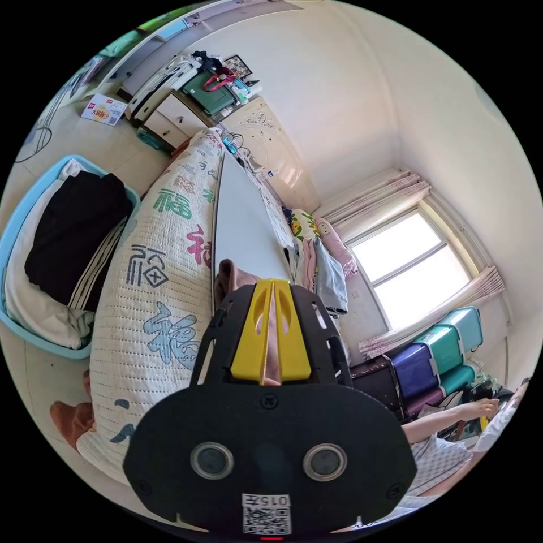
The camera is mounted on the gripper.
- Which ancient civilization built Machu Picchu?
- The Inca
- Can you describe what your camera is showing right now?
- A fisheye view of a bedroom shows a black and yellow gripper over a bed with a patterned white cover, with a tub of clothes on one side and a bright window and stacked storage boxes on the other.
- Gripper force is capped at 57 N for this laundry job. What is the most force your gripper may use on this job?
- The gripper force is capped at 57 N.
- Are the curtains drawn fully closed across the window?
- No, they are open.
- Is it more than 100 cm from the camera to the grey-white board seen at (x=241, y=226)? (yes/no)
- no
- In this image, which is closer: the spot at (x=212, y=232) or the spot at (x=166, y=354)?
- The nearer to the camera, of the spot at (x=212, y=232) and the spot at (x=166, y=354), is the spot at (x=166, y=354).
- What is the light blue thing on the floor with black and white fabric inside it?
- It is a plastic tub holding clothes.
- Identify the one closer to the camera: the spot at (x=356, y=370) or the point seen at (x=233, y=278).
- Looking at the spot at (x=356, y=370) and the point seen at (x=233, y=278), the camera sits closer to the point seen at (x=233, y=278).
